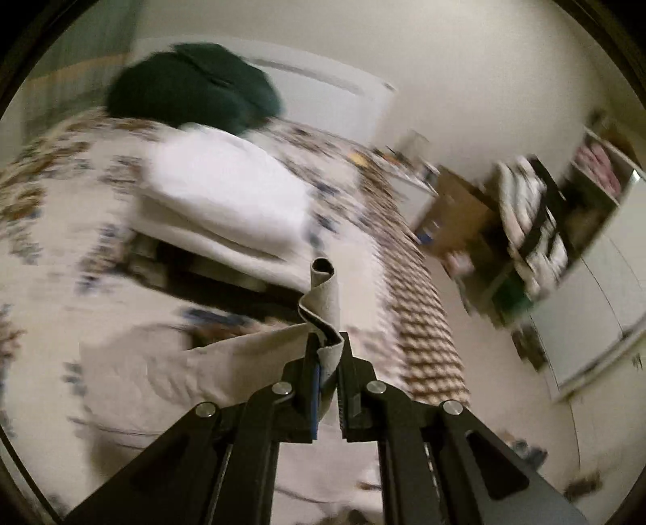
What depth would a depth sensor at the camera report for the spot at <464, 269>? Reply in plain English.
The distance from the camera to the spot at <464, 269> is 68.0 in.

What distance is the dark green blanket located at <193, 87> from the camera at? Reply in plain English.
The camera sees the dark green blanket located at <193, 87> at a depth of 27.8 in.

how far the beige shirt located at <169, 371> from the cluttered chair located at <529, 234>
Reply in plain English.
The beige shirt located at <169, 371> and the cluttered chair located at <529, 234> sit about 68.2 in from each other.

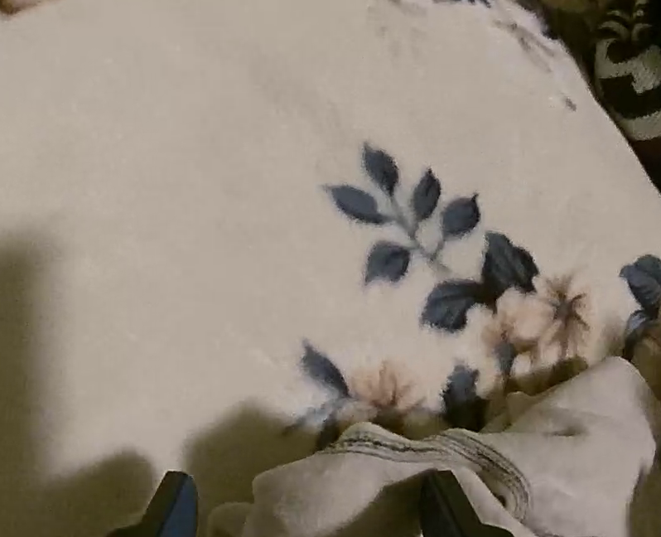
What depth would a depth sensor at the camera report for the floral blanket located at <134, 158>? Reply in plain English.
The distance from the camera to the floral blanket located at <134, 158> is 6.0 in.

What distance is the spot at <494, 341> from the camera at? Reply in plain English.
The camera sees the spot at <494, 341> at a depth of 7.4 in.

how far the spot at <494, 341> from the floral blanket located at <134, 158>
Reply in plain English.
The spot at <494, 341> and the floral blanket located at <134, 158> sit about 5.7 in from each other.

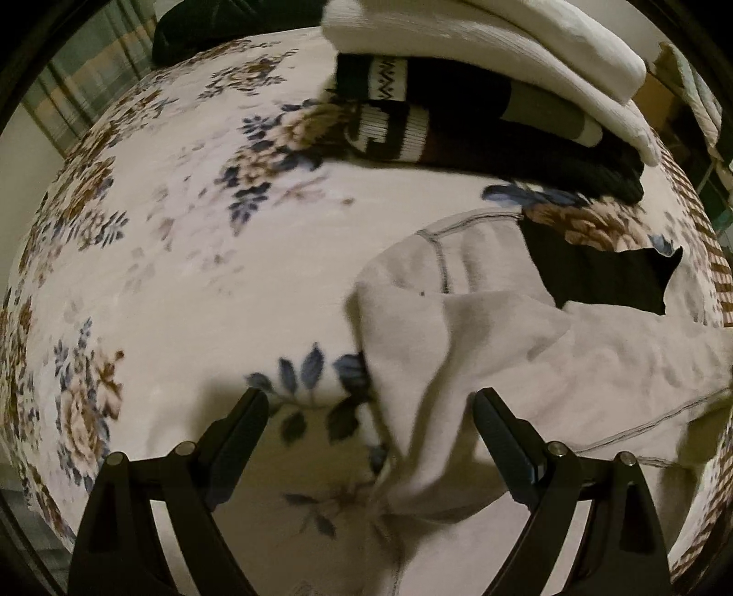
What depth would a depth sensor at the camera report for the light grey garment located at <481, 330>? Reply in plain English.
The distance from the camera to the light grey garment located at <481, 330> is 4.9 in.

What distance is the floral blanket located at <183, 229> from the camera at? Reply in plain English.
The camera sees the floral blanket located at <183, 229> at a depth of 8.2 in.

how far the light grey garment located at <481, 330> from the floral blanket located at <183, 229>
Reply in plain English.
The light grey garment located at <481, 330> and the floral blanket located at <183, 229> sit about 9.9 in from each other.

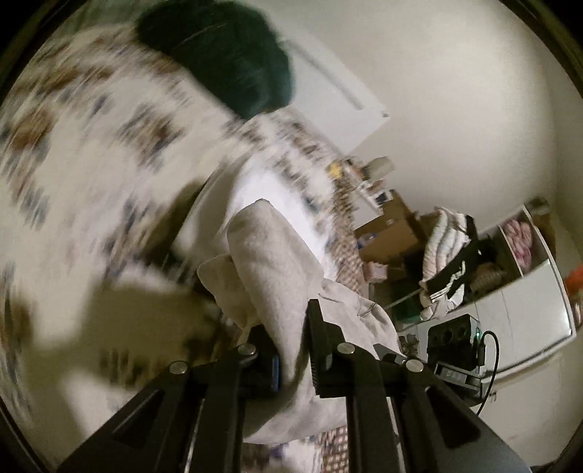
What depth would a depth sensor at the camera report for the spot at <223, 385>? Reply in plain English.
The distance from the camera to the spot at <223, 385> is 2.4 in.

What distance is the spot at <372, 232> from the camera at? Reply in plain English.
The camera sees the spot at <372, 232> at a depth of 74.0 in.

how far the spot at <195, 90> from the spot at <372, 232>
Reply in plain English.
The spot at <195, 90> and the spot at <372, 232> sit about 67.3 in from each other.

